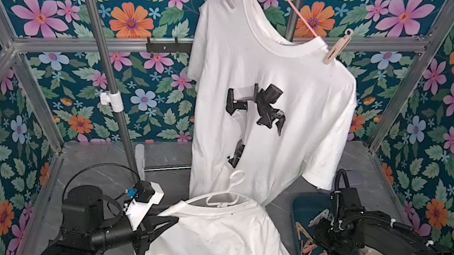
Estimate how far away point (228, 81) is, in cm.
83.3
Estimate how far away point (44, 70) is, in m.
1.028
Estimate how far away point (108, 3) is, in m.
0.874
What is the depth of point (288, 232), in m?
0.996
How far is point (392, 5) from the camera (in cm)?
88.1
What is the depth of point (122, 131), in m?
0.859
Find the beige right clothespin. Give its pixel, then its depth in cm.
(340, 47), 59.1 cm
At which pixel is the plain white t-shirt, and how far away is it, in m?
(222, 253), 0.755 m
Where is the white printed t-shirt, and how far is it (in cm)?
(271, 107), 76.8 cm
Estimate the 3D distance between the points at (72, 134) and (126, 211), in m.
0.754
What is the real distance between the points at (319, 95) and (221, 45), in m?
0.277
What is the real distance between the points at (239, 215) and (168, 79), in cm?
53.5
